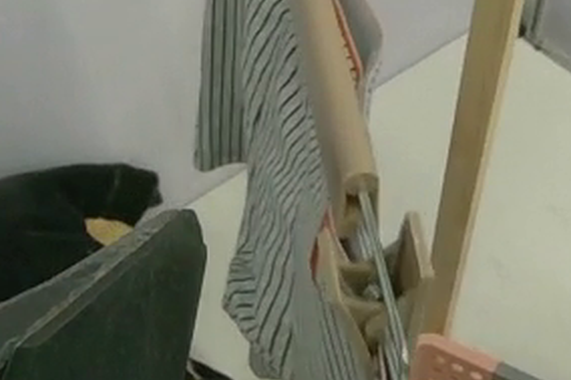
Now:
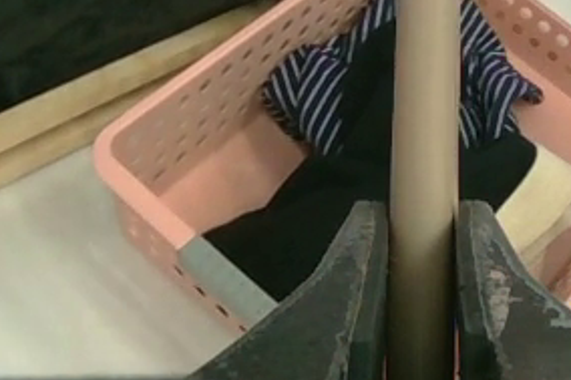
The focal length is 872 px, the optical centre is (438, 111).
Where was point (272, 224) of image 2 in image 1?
out of view
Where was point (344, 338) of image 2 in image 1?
on the gripper
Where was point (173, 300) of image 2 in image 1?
out of view
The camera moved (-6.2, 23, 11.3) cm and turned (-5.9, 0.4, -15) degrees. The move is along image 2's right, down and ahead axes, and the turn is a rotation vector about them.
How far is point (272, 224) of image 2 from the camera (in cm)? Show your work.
Same point in image 1: out of view, so can't triangulate
Estimated depth ≈ 41.3 cm
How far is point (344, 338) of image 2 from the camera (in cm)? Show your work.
Same point in image 1: it moves with the camera, so can't triangulate
Estimated depth ≈ 8.8 cm
